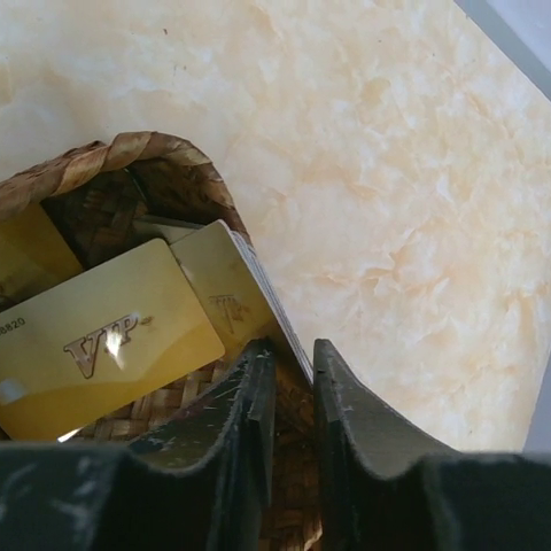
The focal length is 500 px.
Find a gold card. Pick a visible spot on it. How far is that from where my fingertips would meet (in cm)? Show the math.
Where the fingertips would meet: at (291, 347), depth ≈ 14.9 cm
Gold card: at (109, 335), depth ≈ 16.7 cm
Ahead = object depth - fingertip depth = 16.7 - 14.9 = 1.8 cm
Right of the fingertips ≈ -6.2 cm
Down from the fingertips ≈ -0.1 cm
Distance = √(ahead² + right² + down²) = √(1.8² + (-6.2)² + (-0.1)²) = 6.5 cm
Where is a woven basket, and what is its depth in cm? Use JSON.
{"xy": [137, 178], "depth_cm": 18.6}
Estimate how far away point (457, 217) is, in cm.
33.4
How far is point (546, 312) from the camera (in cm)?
42.7
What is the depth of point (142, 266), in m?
0.166
